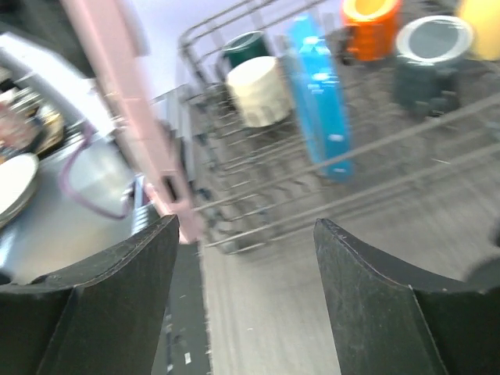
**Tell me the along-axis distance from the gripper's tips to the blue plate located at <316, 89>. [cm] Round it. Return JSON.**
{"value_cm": 17}

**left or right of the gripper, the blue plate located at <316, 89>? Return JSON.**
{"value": "right"}

